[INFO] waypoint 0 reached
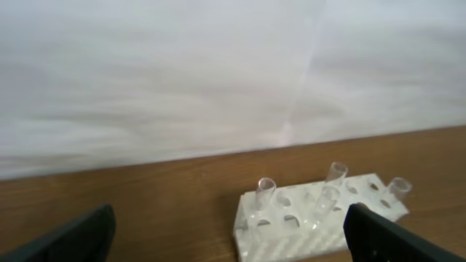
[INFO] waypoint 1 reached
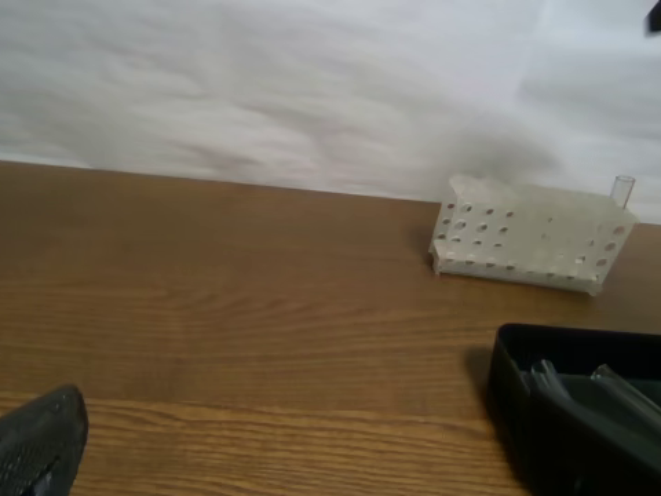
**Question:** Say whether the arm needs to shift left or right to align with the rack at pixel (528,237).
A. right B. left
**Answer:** A. right

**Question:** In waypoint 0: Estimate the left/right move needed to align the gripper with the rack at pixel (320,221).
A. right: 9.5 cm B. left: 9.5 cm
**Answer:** A. right: 9.5 cm

